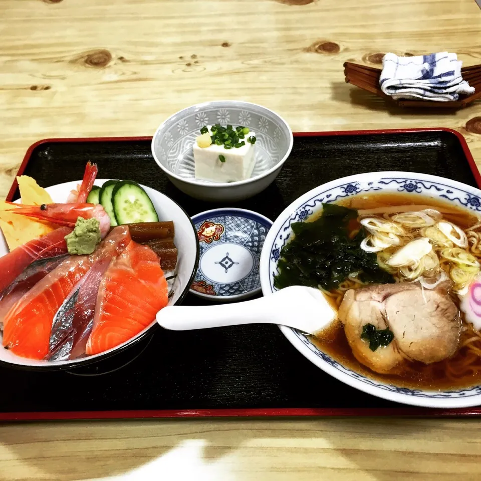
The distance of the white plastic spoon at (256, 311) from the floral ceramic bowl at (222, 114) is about 29.8 cm.
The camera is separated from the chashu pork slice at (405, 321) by 44.1 cm.
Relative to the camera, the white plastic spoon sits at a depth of 42.2 cm.
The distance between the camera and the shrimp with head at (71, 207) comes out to 48.5 cm.
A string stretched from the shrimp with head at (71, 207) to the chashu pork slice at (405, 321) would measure 28.3 cm.
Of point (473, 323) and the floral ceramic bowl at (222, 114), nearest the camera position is point (473, 323).
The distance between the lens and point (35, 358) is 41.6 cm.
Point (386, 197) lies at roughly 53.1 cm from the camera.
